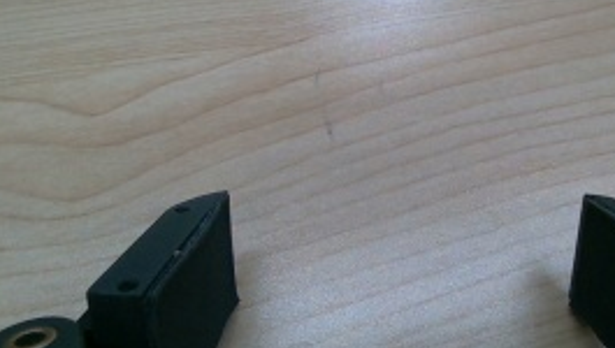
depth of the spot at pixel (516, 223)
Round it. 0.11 m.
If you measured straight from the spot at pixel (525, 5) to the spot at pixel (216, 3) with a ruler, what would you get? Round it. 0.09 m.
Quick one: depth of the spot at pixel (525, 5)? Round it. 0.15 m.
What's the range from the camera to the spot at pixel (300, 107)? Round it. 0.13 m.
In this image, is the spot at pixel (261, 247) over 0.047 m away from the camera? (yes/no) Yes.
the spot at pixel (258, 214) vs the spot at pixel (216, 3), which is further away The spot at pixel (216, 3).
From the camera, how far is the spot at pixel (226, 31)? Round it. 0.15 m.
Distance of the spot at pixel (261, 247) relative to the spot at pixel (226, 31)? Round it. 0.07 m.
